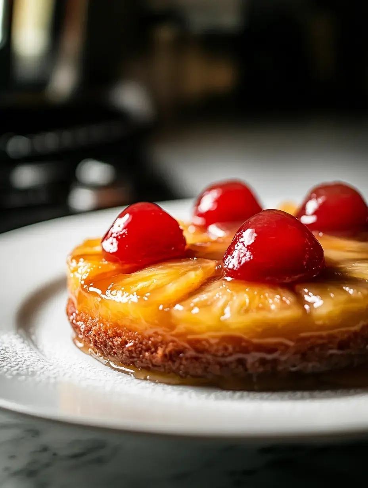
Tell me how wide the red cherry seen at (273, 250) is. Give it in cm. Use a full sentence.
Answer: Measured across, the red cherry seen at (273, 250) comes to 2.2 centimeters.
